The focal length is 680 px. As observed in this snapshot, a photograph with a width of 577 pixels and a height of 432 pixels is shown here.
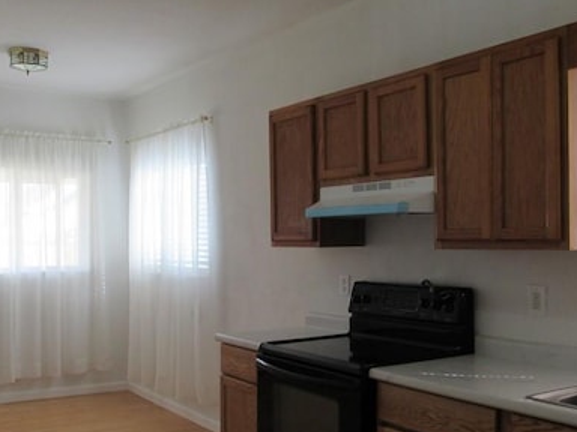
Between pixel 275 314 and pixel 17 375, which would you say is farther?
pixel 17 375

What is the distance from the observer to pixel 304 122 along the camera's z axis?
3.54m

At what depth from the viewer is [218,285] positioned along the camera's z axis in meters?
4.77

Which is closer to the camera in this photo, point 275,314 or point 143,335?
point 275,314

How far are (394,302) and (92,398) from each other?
12.1ft

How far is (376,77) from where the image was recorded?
11.7 feet

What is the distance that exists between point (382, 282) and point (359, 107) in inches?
34.1

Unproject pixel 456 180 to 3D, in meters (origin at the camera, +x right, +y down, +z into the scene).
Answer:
(0.65, -0.14, 2.73)

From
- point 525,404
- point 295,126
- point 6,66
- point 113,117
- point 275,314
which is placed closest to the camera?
point 525,404

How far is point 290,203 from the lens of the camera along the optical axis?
3.64 m

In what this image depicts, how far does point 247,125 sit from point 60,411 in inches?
112

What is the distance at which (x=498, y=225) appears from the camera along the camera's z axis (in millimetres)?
2562

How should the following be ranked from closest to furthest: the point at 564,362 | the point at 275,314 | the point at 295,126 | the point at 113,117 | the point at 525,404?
1. the point at 525,404
2. the point at 564,362
3. the point at 295,126
4. the point at 275,314
5. the point at 113,117

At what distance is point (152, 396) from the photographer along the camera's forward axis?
5787 millimetres

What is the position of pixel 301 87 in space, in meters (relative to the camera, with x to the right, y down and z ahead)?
(0.07, -0.76, 4.11)

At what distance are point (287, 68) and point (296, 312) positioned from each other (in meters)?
1.49

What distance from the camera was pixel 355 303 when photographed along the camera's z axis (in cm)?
346

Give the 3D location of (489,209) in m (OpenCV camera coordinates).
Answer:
(0.74, -0.02, 2.58)

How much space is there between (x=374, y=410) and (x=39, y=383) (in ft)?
13.8

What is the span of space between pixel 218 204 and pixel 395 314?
195 cm

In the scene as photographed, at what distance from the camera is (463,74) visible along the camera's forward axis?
2.71 meters

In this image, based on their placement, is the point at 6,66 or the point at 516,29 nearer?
the point at 516,29

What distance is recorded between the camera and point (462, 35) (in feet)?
10.3
